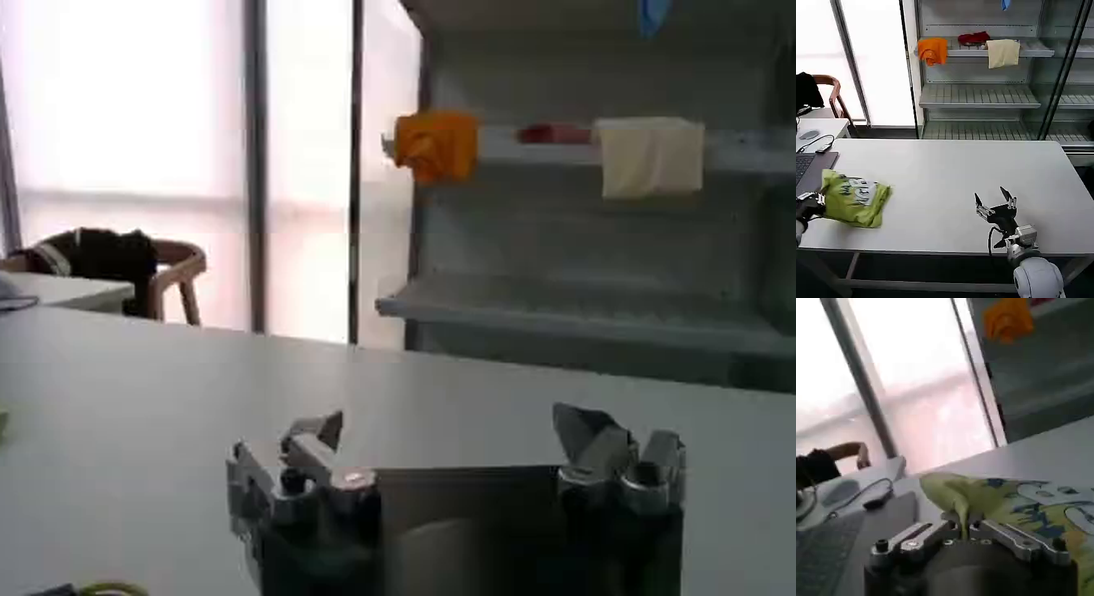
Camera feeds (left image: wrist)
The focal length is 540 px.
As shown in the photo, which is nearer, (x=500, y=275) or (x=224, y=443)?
(x=224, y=443)

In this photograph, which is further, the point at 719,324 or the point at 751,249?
the point at 751,249

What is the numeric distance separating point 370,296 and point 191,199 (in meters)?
1.190

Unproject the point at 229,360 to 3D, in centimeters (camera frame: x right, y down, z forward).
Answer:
(-19.6, 7.3, 64.4)

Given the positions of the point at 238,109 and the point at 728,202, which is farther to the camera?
the point at 238,109

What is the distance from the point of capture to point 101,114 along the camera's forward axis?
2230 millimetres

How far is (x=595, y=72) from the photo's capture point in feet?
4.576

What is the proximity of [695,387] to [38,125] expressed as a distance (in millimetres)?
2677

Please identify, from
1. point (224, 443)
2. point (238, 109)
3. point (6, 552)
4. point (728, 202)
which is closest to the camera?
point (6, 552)

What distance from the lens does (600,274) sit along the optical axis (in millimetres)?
1454

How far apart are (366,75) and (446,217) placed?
538 millimetres

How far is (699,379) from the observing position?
1.394 metres

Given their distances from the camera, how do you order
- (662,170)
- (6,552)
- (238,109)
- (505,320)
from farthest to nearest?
(238,109), (505,320), (662,170), (6,552)

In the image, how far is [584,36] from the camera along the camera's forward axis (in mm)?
1382

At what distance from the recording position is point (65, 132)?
2307mm

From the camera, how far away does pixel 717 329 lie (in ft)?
3.534

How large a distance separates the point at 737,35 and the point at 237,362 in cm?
138.0

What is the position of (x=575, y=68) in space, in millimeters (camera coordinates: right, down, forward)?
(474, -613, 1410)

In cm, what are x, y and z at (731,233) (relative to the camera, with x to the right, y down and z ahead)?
(86.7, -17.0, 132.6)

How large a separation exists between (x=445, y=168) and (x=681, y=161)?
0.477 m

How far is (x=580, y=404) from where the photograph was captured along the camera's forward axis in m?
0.529

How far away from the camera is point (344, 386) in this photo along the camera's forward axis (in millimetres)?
568

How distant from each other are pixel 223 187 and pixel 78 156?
0.702m
